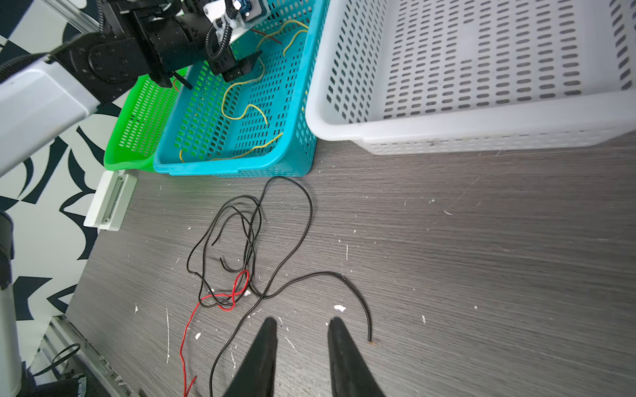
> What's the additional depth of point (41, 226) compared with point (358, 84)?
Just about 299 mm.
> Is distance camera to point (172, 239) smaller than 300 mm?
no
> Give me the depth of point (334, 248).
Point (334, 248) sits about 269 mm away.
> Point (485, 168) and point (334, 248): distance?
Just about 172 mm.
